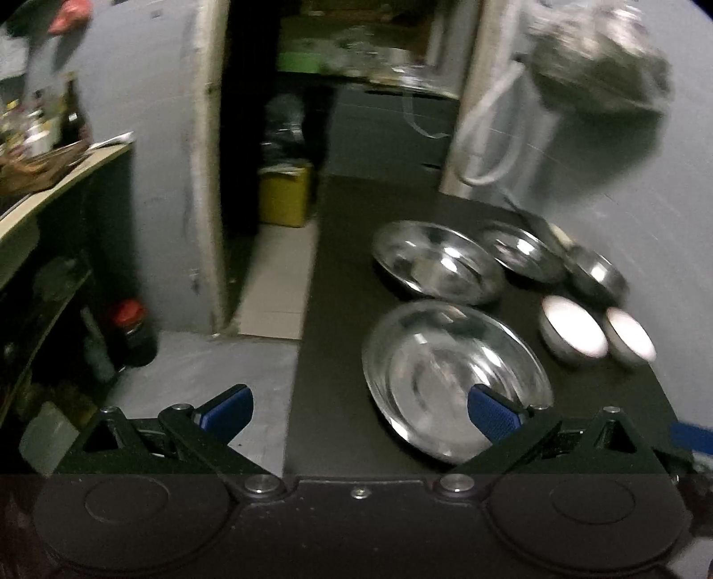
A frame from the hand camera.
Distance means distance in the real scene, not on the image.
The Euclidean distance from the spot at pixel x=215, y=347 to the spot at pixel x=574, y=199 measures 1192 millimeters.
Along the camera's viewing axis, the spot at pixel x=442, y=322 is 309 millimeters out.
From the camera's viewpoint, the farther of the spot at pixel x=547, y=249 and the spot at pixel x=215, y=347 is the spot at pixel x=215, y=347.
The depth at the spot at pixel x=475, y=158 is 819 millimeters.
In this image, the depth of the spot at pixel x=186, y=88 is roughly 627 millimeters.
